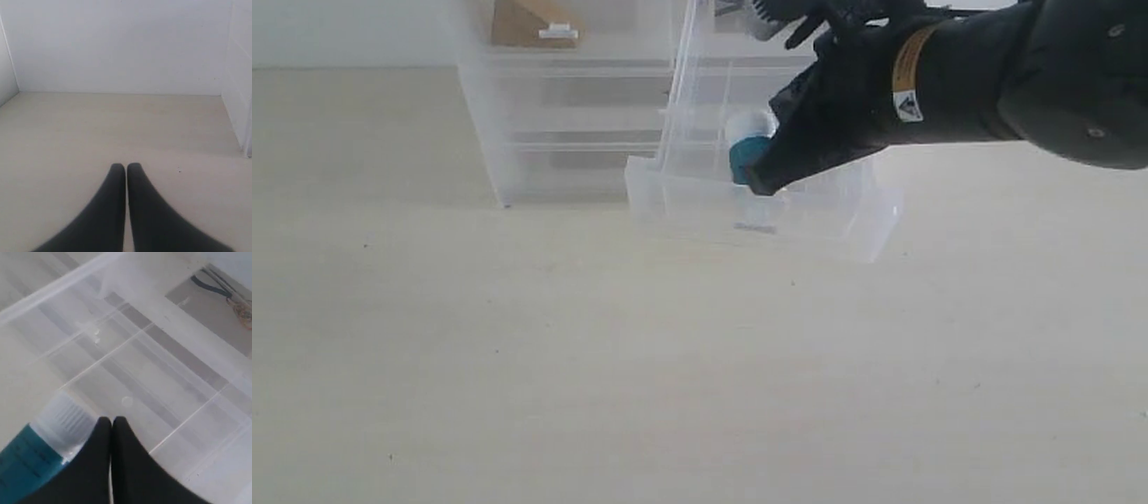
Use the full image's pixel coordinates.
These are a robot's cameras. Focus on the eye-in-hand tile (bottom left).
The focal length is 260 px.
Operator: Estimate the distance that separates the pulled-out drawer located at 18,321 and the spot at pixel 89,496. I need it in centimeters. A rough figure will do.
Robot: About 33 cm apart.
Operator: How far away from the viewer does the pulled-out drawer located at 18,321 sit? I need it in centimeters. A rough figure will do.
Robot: Close to 35 cm.
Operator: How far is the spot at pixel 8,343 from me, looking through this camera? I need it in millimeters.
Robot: Roughly 331 mm.
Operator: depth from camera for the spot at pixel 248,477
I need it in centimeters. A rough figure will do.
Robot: The spot at pixel 248,477 sits about 32 cm away.
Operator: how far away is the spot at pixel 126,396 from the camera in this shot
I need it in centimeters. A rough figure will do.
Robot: 31 cm from the camera.
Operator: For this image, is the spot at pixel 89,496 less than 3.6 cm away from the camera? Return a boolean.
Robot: false
